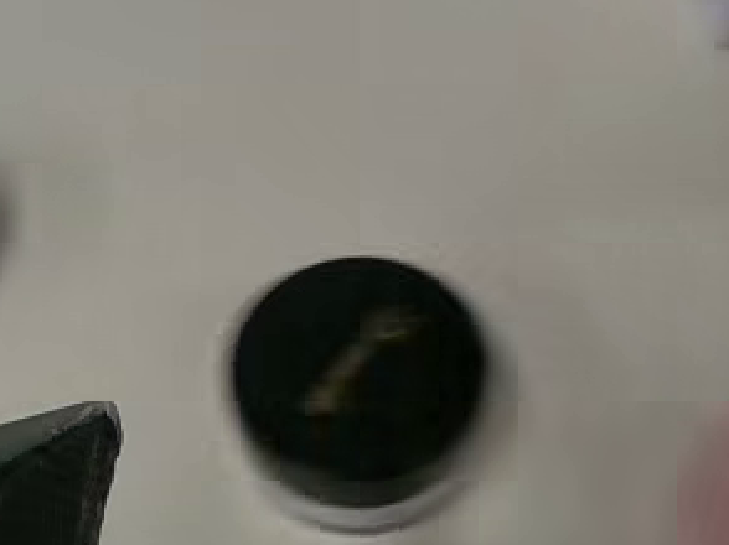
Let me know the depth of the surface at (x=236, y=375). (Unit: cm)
Estimated at 19.5cm.
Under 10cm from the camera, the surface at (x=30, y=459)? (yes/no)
yes
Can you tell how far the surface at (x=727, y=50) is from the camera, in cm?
Close to 28.0cm.
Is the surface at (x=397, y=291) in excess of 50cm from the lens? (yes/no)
no
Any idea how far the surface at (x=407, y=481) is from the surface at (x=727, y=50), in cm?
approx 16.7cm
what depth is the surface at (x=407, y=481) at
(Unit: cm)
18.7cm or so.
